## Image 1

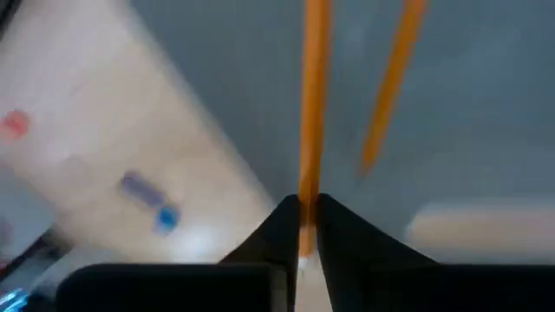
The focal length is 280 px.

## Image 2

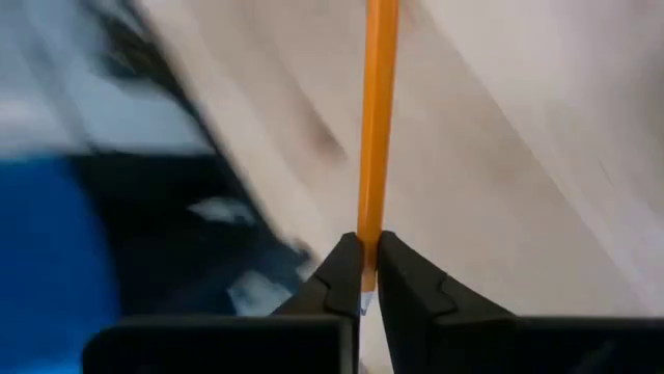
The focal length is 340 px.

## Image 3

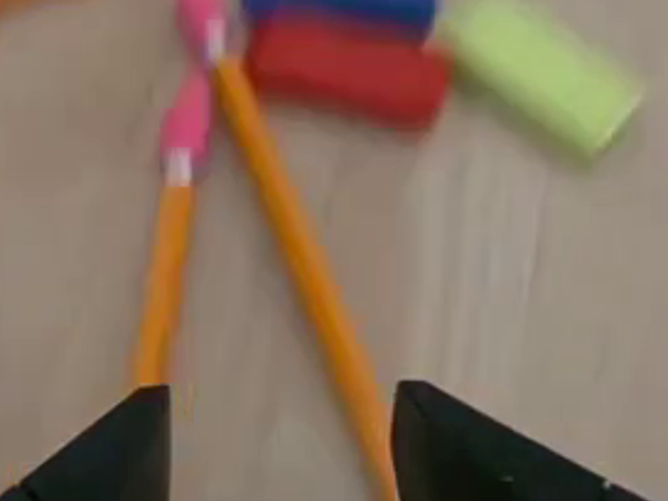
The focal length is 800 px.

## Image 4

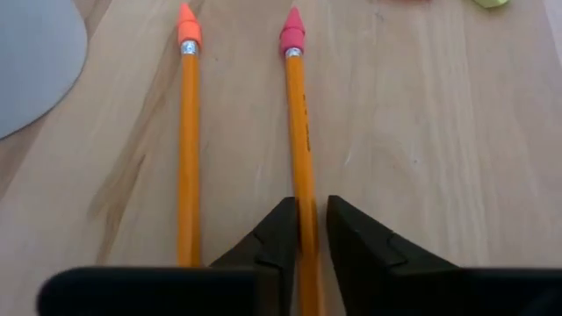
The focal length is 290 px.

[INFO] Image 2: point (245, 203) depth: 29 cm
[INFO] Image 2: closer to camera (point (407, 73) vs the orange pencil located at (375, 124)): the orange pencil located at (375, 124)
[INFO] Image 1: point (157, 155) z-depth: 26 cm
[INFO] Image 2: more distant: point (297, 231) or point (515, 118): point (297, 231)
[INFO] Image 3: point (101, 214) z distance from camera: 18 cm
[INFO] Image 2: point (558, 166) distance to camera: 18 cm
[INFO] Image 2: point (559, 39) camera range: 16 cm
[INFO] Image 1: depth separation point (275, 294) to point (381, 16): 9 cm
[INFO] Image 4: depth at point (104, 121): 8 cm
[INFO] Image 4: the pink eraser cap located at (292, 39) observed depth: 9 cm
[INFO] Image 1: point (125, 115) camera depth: 24 cm
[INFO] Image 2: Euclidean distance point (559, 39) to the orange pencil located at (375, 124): 14 cm
